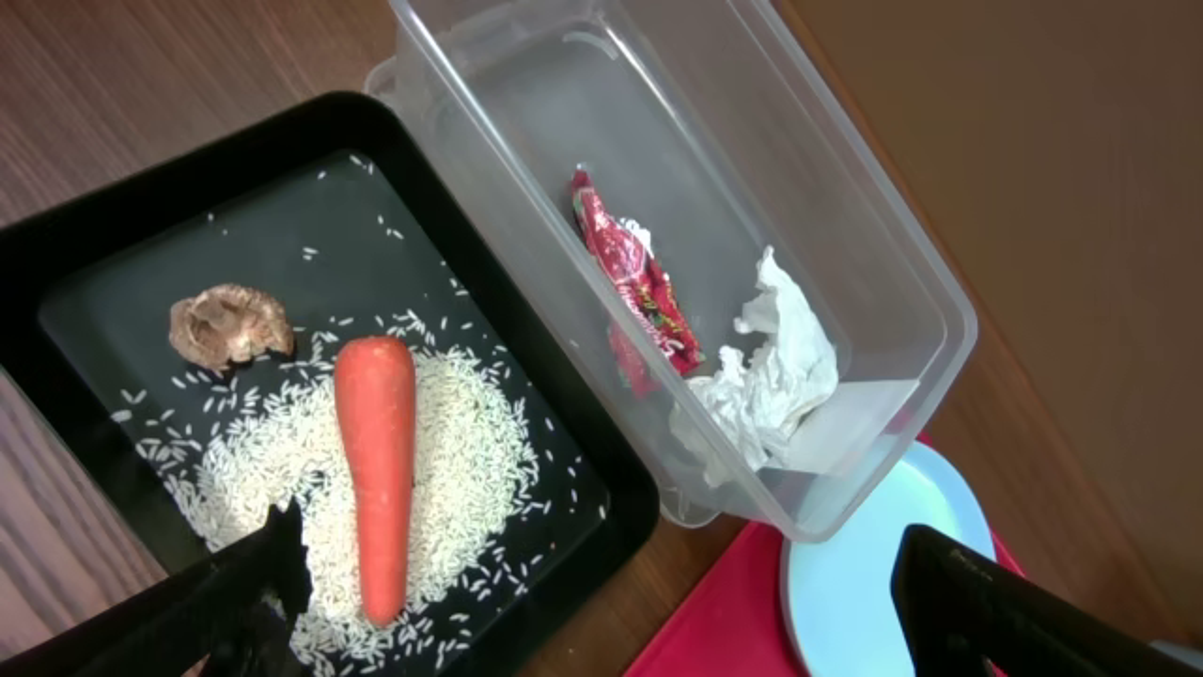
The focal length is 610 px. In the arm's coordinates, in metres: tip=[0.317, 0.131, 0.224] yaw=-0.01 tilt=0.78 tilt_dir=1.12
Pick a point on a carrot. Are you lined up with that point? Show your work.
Carrot: pixel (373, 367)
Where the gripper would land if lowered straight down: (417, 503)
Gap right in the picture ≈ -0.029 m
Gap up in the picture ≈ 0.061 m
Picture right, in the arm's axes = (cos(yaw), sin(yaw)) = (cos(-0.01), sin(-0.01)) = (1.000, -0.010)
Picture up, in the arm's axes = (-sin(yaw), cos(yaw)) = (0.010, 1.000)
Move = gap right · picture right + gap up · picture up = -0.029 · (1.000, -0.010) + 0.061 · (0.010, 1.000) = (-0.028, 0.061) m
Target = tip + move = (0.317, 0.131) + (-0.028, 0.061) = (0.289, 0.192) m
Length of the move = √((-0.028)² + 0.061²) = 0.067 m
Lined up (within 0.02 m)? 0.067 ≥ 0.02, so no
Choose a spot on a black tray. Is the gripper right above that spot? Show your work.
Black tray: pixel (126, 251)
Where the gripper would land if lowered straight down: (417, 503)
Gap right in the picture ≈ -0.139 m
Gap up in the picture ≈ 0.113 m
Picture right, in the arm's axes = (cos(yaw), sin(yaw)) = (cos(-0.01), sin(-0.01)) = (1.000, -0.010)
Picture up, in the arm's axes = (-sin(yaw), cos(yaw)) = (0.010, 1.000)
Move = gap right · picture right + gap up · picture up = -0.139 · (1.000, -0.010) + 0.113 · (0.010, 1.000) = (-0.138, 0.114) m
Target = tip + move = (0.317, 0.131) + (-0.138, 0.114) = (0.179, 0.245) m
Length of the move = √((-0.138)² + 0.114²) = 0.179 m
Lined up (within 0.02 m)? 0.179 ≥ 0.02, so no
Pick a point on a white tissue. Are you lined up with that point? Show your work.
White tissue: pixel (758, 395)
Where the gripper would land if lowered straight down: (417, 503)
Gap right in the picture ≈ 0.169 m
Gap up in the picture ≈ 0.059 m
Picture right, in the arm's axes = (cos(yaw), sin(yaw)) = (cos(-0.01), sin(-0.01)) = (1.000, -0.010)
Picture up, in the arm's axes = (-sin(yaw), cos(yaw)) = (0.010, 1.000)
Move = gap right · picture right + gap up · picture up = 0.169 · (1.000, -0.010) + 0.059 · (0.010, 1.000) = (0.170, 0.057) m
Target = tip + move = (0.317, 0.131) + (0.170, 0.057) = (0.487, 0.188) m
Length of the move = √(0.170² + 0.057²) = 0.179 m
Lined up (within 0.02 m)? 0.179 ≥ 0.02, so no
